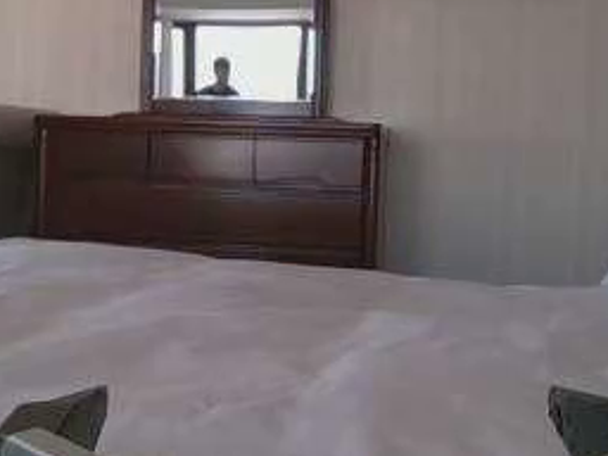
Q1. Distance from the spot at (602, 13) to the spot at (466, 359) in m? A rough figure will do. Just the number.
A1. 2.7

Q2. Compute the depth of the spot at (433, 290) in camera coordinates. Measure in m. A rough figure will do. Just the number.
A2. 1.3

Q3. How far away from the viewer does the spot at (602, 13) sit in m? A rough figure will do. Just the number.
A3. 3.2

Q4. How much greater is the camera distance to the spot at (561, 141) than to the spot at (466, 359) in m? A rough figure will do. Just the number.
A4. 2.5

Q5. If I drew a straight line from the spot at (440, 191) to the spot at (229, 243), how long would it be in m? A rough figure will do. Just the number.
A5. 0.8

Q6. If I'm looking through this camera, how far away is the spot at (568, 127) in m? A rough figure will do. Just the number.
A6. 3.3

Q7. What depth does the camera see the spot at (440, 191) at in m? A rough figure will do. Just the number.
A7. 3.4

